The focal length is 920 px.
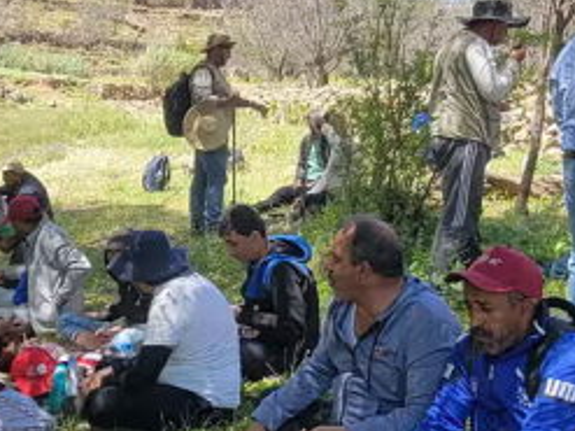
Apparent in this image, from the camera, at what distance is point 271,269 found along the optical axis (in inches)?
193

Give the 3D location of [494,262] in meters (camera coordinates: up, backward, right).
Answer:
(-0.15, -3.11, 0.62)

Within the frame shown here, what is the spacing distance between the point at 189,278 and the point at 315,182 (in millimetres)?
5794

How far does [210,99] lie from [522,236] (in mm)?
2876

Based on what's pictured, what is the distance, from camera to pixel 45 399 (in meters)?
4.83

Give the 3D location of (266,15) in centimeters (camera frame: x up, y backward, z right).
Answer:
(709, -3419, -96)

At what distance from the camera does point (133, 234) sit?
186 inches

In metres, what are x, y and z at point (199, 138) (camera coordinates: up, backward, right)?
(0.71, -8.60, -0.84)

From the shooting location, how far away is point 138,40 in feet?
216

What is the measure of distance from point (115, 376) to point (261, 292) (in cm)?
97

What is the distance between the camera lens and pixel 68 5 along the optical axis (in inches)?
3004

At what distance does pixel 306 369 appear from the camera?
3.92 meters

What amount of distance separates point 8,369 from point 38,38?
56.2 metres

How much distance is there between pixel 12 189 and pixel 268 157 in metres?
8.05

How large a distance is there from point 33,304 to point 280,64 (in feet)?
96.3

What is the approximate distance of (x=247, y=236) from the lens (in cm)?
484

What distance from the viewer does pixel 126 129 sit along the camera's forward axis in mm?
21689

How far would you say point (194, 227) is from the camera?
9.28 m
